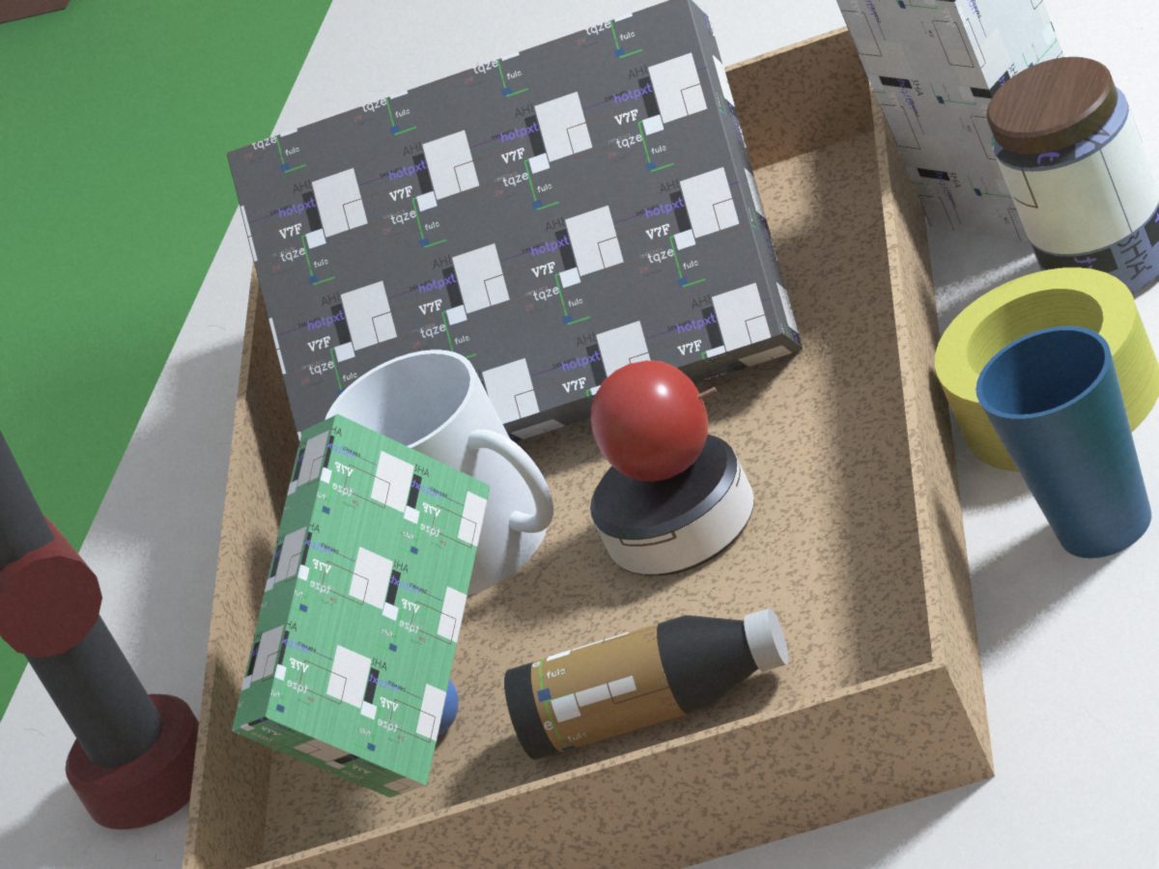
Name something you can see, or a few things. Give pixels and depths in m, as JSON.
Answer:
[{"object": "bottle", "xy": [637, 679], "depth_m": 2.042}]

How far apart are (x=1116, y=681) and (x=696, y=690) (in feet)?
0.706

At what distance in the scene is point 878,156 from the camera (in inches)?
89.31

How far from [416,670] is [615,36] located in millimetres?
426

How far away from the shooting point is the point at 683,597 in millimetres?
2146

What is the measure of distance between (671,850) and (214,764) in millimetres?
261

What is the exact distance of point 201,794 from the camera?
205.3 centimetres

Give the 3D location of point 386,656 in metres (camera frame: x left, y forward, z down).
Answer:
(0.098, 2.047, 0.113)

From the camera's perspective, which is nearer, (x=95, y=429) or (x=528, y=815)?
(x=528, y=815)

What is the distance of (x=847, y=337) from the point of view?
227.3cm

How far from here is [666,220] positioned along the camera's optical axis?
2.257 meters

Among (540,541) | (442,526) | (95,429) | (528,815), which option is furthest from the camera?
(95,429)

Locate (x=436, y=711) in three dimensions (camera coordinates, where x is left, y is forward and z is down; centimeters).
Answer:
(7.3, 205.6, 14.1)

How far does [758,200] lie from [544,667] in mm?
361

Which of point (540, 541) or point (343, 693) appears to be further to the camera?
point (540, 541)

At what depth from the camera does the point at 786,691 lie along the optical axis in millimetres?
2053

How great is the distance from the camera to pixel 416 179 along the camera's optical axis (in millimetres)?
2302

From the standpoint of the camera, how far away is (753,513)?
7.151ft
